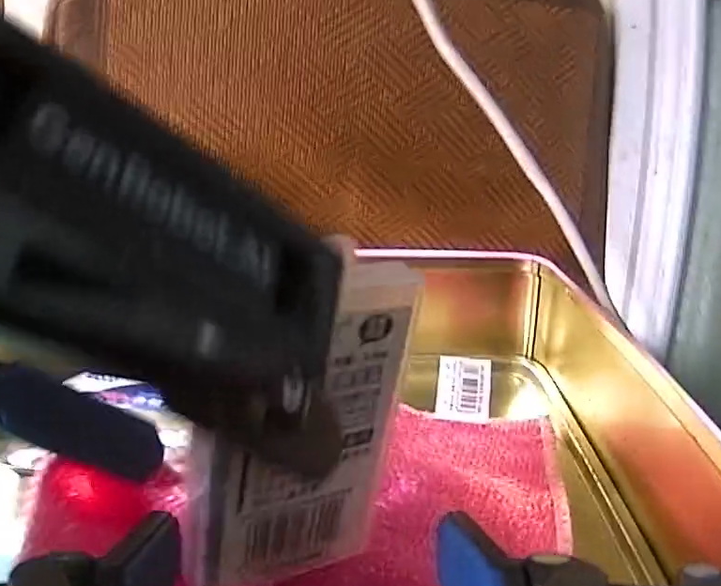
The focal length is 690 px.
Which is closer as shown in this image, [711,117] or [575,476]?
[575,476]

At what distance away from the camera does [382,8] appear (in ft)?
1.324

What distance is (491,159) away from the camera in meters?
0.456

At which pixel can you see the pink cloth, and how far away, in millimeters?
(462, 483), 243 millimeters

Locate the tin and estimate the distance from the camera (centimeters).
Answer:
[603, 417], 28.8 centimeters

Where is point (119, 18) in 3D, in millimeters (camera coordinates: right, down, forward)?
(-136, -163, 369)

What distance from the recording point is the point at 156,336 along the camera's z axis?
9.5 cm

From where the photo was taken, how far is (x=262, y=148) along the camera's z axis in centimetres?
41.6

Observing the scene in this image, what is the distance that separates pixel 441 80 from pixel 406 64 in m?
0.025

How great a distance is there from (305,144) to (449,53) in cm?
12.7

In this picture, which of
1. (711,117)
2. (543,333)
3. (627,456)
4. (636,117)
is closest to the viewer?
(627,456)

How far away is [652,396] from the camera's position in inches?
9.30

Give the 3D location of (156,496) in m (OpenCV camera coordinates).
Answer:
(-0.057, 0.056, 0.184)

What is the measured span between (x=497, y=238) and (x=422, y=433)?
239mm

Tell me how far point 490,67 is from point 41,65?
40.1 centimetres

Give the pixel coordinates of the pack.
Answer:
(301, 524)

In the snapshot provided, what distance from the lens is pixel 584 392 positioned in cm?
30.7

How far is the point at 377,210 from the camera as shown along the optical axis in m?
0.454

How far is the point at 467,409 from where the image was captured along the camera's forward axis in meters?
0.312

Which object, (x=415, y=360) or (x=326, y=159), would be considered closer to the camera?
(x=415, y=360)
